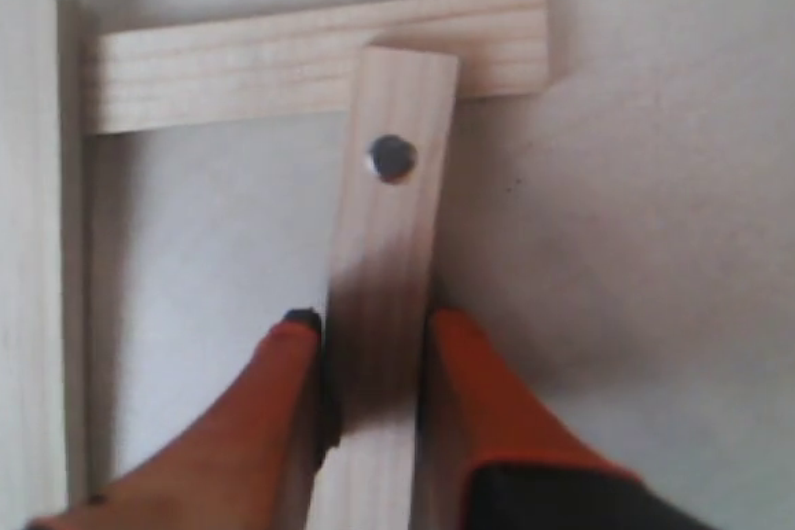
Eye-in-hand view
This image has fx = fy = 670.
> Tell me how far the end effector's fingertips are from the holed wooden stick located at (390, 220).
29 mm.
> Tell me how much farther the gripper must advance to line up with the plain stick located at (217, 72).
15 mm.
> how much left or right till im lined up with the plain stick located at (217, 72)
27 mm to the left.
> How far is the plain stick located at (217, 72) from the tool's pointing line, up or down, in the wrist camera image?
48 mm up.
